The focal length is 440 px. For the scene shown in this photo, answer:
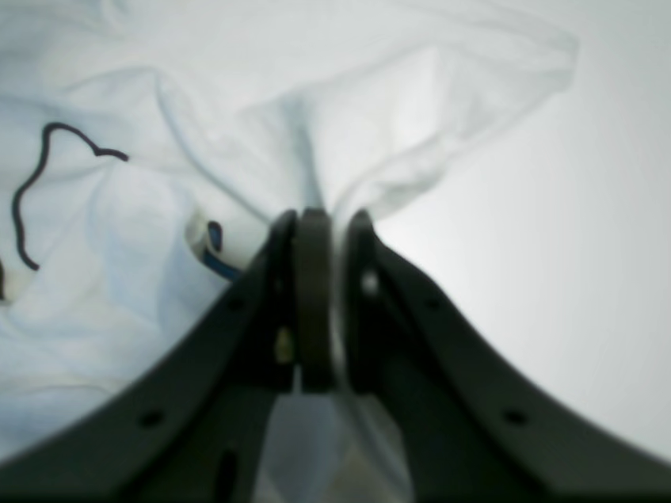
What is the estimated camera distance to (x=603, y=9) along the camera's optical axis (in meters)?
0.203

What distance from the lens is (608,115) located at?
0.201m

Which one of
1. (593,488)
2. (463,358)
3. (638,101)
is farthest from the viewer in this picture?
(638,101)

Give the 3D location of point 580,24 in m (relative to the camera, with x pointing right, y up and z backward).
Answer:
(0.113, 0.105, -0.202)

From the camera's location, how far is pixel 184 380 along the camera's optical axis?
6.3 cm

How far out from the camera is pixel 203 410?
59 millimetres

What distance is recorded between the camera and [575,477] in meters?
0.047

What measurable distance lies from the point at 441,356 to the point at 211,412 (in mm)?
36

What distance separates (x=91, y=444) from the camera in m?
0.051

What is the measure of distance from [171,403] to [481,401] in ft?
0.140

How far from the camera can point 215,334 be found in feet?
0.244

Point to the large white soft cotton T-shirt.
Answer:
(89, 112)

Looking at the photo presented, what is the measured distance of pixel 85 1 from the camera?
16.6 cm

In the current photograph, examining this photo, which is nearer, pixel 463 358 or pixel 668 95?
pixel 463 358

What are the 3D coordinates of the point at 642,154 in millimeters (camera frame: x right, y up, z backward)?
(142, 44, -200)

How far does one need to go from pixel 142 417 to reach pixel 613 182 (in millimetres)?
218

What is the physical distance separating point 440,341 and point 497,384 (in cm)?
1.3

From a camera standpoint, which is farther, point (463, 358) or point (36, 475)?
point (463, 358)
